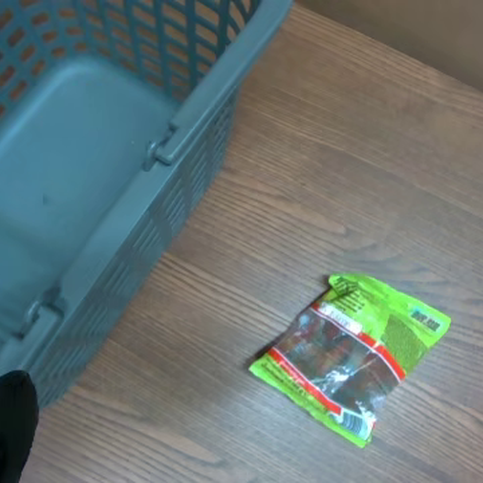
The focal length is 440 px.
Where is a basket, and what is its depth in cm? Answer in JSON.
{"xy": [30, 118], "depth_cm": 50.7}
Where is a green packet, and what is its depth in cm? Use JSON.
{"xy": [360, 337], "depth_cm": 44.3}
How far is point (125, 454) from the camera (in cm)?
44.7
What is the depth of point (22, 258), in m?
0.472
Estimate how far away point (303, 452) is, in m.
0.455
